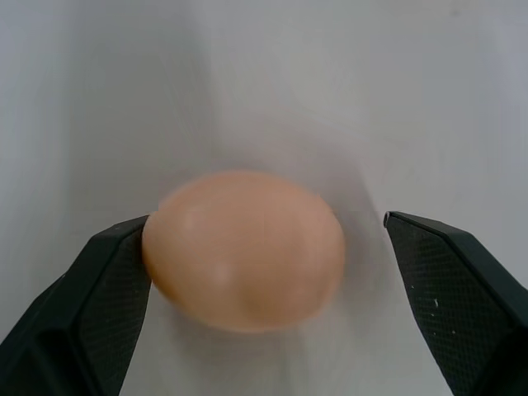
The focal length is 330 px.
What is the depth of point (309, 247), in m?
0.077
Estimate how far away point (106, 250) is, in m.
0.069
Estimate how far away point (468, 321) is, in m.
0.064
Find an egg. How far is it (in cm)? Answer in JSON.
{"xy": [244, 247], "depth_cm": 7.4}
